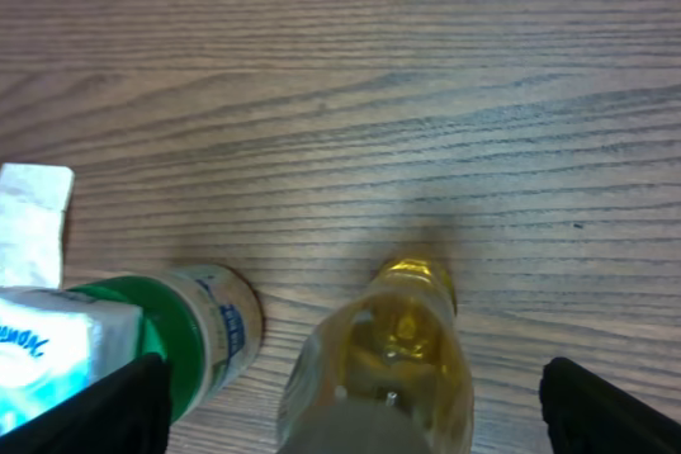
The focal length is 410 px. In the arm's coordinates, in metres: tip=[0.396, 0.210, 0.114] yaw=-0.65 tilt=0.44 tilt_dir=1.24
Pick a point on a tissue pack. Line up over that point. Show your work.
Tissue pack: pixel (50, 337)
Going straight down, the gripper lands at: (402, 291)
Error right in the image ~ -0.098 m
Error up in the image ~ 0.001 m
Image right, in the arm's axes = (cos(yaw), sin(yaw)) = (cos(-0.65), sin(-0.65)) = (0.796, -0.605)
Image up, in the arm's axes = (-sin(yaw), cos(yaw)) = (0.605, 0.796)
Move = error right * image right + error up * image up = -0.098 * (0.796, -0.605) + 0.001 * (0.605, 0.796) = (-0.077, 0.060) m
Target = tip + move = (0.396, 0.210) + (-0.077, 0.060) = (0.319, 0.270) m
Distance to move = sqrt((-0.077)**2 + 0.060**2) = 0.098 m
Lined up before moving (within 0.02 m)? 0.098 >= 0.02, so no
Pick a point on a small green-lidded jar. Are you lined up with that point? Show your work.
Small green-lidded jar: pixel (202, 322)
Going straight down, the gripper lands at: (402, 291)
Error right in the image ~ -0.079 m
Error up in the image ~ -0.006 m
Image right, in the arm's axes = (cos(yaw), sin(yaw)) = (cos(-0.65), sin(-0.65)) = (0.796, -0.605)
Image up, in the arm's axes = (-sin(yaw), cos(yaw)) = (0.605, 0.796)
Move = error right * image right + error up * image up = -0.079 * (0.796, -0.605) + (-0.006) * (0.605, 0.796) = (-0.067, 0.043) m
Target = tip + move = (0.396, 0.210) + (-0.067, 0.043) = (0.329, 0.253) m
Distance to move = sqrt((-0.067)**2 + 0.043**2) = 0.080 m
Lined up (within 0.02 m)? 0.080 >= 0.02, so no
